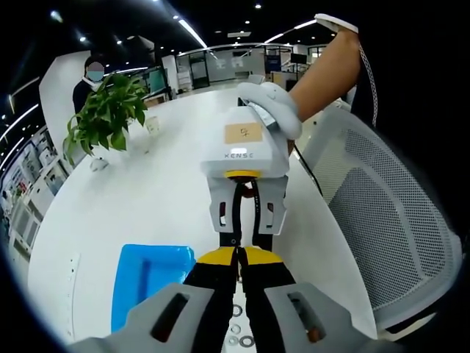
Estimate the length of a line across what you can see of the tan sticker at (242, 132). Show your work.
Real size ≈ 2.4 cm
Opposite edges: (225, 134), (261, 131)
Size in the image = sqrt((261 - 225)^2 + (134 - 131)^2) = 36 px
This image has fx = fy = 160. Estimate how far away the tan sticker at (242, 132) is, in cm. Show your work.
Distance from the camera = focal length * real size / size in the image = 160 * 2.4 / 36 = 10.7 cm
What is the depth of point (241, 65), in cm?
499.6
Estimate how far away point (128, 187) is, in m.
0.363
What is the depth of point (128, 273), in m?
0.155
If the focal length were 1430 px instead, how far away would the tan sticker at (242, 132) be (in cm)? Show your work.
Distance from the camera = focal length * real size / size in the image = 1430 * 2.4 / 36 = 95.3 cm
